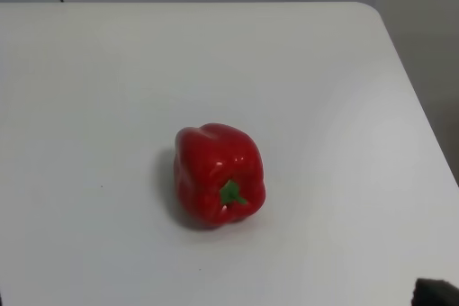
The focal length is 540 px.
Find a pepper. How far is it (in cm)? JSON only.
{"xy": [219, 174], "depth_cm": 42.4}
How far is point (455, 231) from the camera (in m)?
0.457
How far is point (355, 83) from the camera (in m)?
0.580
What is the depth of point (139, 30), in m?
0.624
